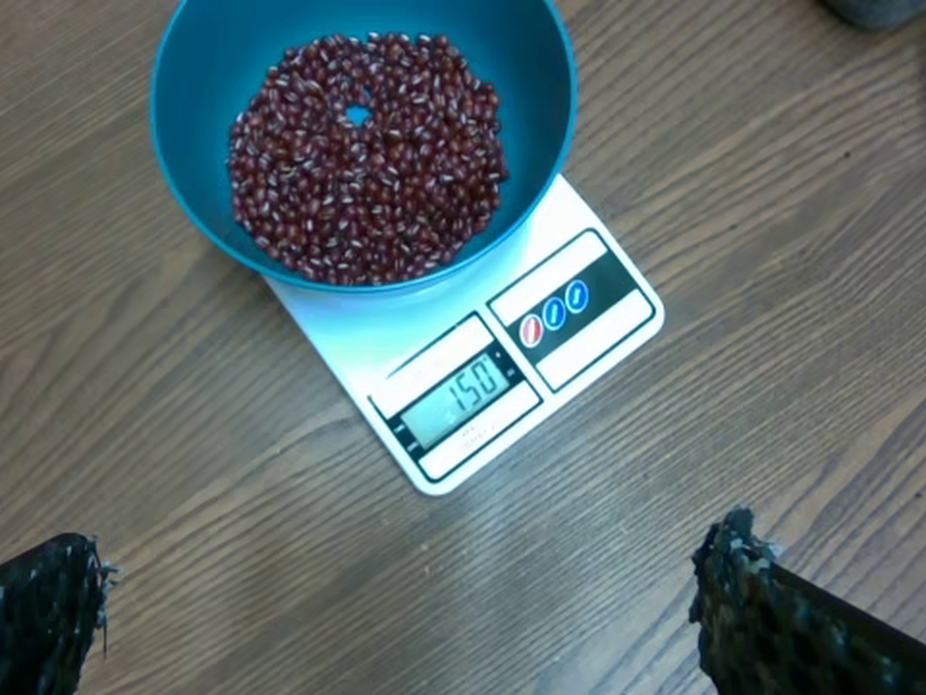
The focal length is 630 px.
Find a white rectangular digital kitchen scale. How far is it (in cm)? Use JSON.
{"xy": [462, 358], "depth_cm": 30.5}
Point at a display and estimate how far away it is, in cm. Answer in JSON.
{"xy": [462, 396], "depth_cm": 30.3}
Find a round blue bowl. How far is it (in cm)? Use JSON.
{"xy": [230, 37], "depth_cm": 27.7}
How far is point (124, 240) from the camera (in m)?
0.34
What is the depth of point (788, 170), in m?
0.34
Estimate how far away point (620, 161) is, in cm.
34.4
